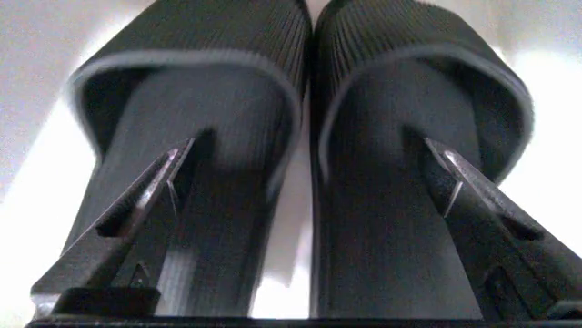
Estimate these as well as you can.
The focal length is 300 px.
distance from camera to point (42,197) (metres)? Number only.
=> 0.174
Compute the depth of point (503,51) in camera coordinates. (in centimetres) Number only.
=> 19.9
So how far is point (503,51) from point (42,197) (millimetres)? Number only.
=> 309
